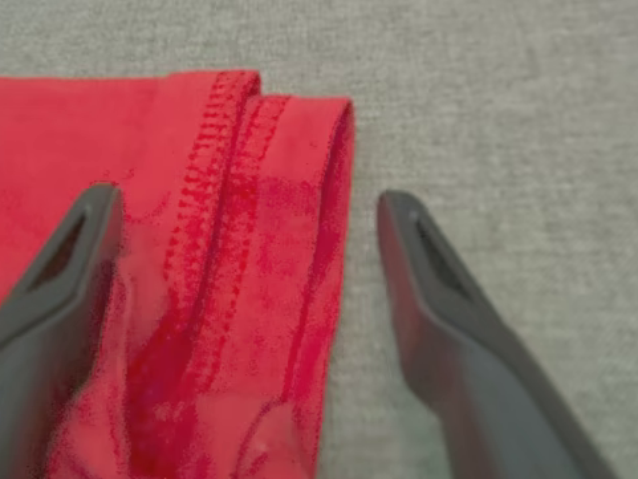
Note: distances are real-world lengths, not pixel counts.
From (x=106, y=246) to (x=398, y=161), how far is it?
0.201 ft

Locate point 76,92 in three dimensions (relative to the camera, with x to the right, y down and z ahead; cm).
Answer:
(-5.4, -3.3, 13.8)

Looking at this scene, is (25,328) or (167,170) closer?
(25,328)

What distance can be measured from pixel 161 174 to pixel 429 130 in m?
0.054

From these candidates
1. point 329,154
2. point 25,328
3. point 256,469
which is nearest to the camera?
point 25,328

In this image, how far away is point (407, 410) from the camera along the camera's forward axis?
10.6 centimetres

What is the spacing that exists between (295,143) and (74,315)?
5.4cm

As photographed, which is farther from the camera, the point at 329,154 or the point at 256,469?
the point at 329,154

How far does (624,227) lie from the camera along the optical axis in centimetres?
11.8

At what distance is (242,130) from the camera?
4.80 inches

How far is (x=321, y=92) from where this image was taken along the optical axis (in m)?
0.141

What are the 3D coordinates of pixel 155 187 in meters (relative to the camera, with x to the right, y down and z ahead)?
(-0.030, -0.009, 0.115)

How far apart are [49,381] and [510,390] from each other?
0.053 meters

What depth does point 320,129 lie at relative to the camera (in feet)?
0.400

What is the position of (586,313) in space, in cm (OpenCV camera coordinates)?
(4.3, 1.2, 11.1)

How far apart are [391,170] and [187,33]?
2.62 inches

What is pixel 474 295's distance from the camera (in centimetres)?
8.7

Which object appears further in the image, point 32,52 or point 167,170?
point 32,52

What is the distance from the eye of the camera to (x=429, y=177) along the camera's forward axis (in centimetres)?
12.7

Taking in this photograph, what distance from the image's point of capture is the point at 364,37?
149mm

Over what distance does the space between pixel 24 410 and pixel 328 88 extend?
0.310 feet

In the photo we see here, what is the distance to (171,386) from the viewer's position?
0.104 m

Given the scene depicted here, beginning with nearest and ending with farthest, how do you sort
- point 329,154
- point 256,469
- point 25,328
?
1. point 25,328
2. point 256,469
3. point 329,154
